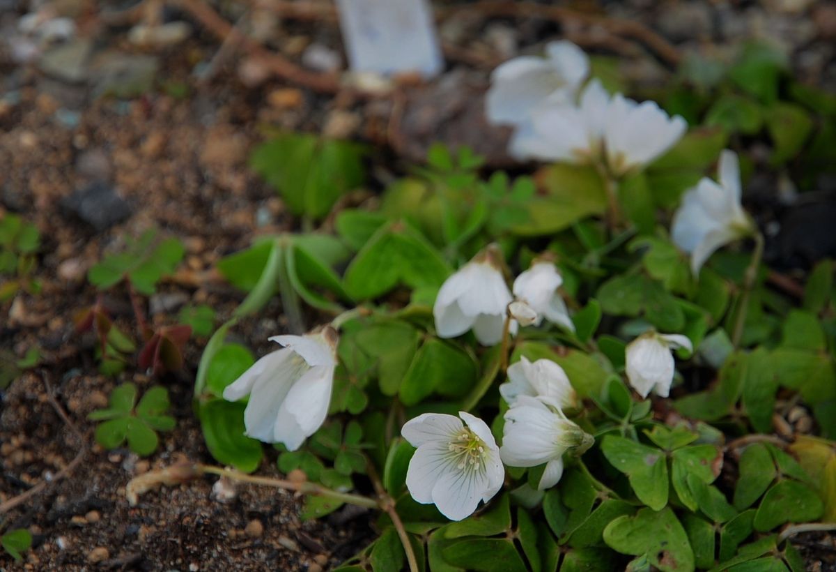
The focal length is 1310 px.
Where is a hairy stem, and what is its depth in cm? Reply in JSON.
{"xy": [747, 290], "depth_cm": 29.7}
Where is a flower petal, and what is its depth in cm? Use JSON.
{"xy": [271, 399], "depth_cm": 25.7}
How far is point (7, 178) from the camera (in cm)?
33.1
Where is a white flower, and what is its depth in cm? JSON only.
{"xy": [288, 388], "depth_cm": 25.8}
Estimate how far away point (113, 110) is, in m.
0.36
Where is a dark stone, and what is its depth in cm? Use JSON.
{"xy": [97, 205], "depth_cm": 32.3}
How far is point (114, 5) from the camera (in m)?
0.39
